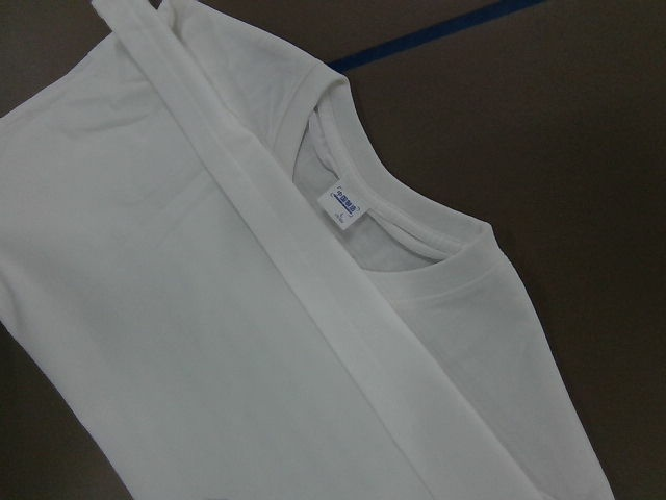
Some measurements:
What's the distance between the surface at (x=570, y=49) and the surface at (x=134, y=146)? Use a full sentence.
Going straight from the surface at (x=570, y=49) to the surface at (x=134, y=146) covers 13.0 inches.
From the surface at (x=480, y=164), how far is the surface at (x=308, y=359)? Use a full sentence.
In the real scene, the surface at (x=480, y=164) and the surface at (x=308, y=359) are separated by 7.0 inches, point to point.
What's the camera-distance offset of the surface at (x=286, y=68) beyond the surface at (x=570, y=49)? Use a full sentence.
Relative to the camera, the surface at (x=286, y=68) is deeper than the surface at (x=570, y=49) by 2.2 inches.
